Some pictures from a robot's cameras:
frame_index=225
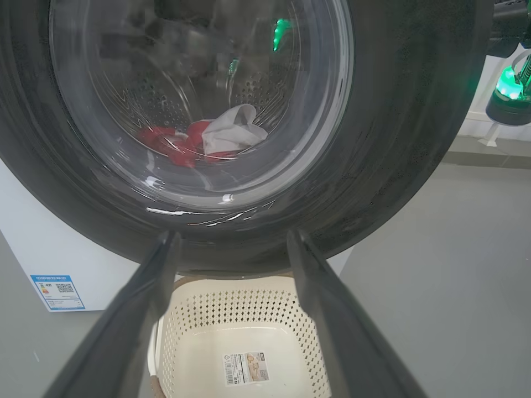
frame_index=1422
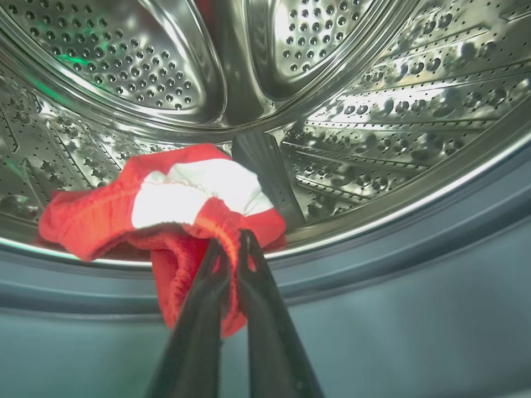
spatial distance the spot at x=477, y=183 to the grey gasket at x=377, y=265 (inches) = 2.0
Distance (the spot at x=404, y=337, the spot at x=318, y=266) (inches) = 1.7
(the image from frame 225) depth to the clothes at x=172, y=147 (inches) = 17.4
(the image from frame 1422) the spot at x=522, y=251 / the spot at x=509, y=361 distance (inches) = 1.5
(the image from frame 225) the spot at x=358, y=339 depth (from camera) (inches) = 2.5
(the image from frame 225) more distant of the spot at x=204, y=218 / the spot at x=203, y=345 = spot at x=203, y=345
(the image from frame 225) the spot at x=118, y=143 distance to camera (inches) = 14.2
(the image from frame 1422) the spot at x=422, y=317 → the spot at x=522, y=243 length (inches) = 1.7
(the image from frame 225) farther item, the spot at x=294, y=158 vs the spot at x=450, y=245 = spot at x=450, y=245
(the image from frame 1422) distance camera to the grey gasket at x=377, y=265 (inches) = 4.9
